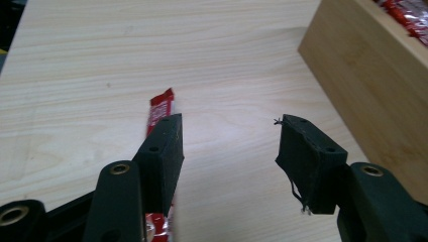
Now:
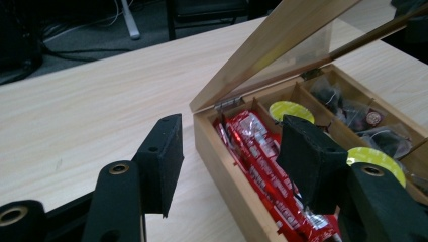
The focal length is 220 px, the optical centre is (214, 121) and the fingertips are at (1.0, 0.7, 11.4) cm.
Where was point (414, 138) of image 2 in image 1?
out of view
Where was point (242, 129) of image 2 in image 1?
[405, 9]
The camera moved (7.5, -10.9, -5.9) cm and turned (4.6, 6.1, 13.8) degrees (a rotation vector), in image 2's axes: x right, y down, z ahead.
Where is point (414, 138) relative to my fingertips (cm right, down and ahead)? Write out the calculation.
Match in image 1: out of view, so can't triangulate
Depth ≈ 25.2 cm
Right of the camera ≈ 23.2 cm
Down from the camera ≈ 2.0 cm
Offset = (right, down, depth) - fingertips = (23.2, 2.0, 25.2) - (1.0, 0.7, 11.4) = (22.2, 1.3, 13.8) cm
Would closing now pinch that exact spot? no
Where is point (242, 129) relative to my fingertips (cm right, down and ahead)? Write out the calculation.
Match in image 1: (405, 9)
Lens distortion: small
Corrected for the turn = (405, 9) rotated by (-4.6, -6.1, -13.8) degrees = (335, 3)
Parallax in y = 3 - 129 = -126 px
Pixels from centre = 3 - 121 = -118 px
Depth = (focal length × move down - pixels from centre × move ahead) / parallax = (220 × (-10.9) - (-118) × (-5.9)) / (-126) = (-2398 - 696.2) / (-126) = -3094.2 / (-126) = 24.6 cm
Right of the camera = (x - centre x) × depth / focal length = (242 - 214) × 24.6 / 220 = 3.1 cm
Down from the camera = (y - centre y) × depth / focal length = (129 - 121) × 24.6 / 220 = 0.9 cm
Offset = (right, down, depth) - fingertips = (3.1, 0.9, 24.6) - (1.0, 0.7, 11.4) = (2.1, 0.2, 13.2) cm
Would closing now pinch that exact spot? no
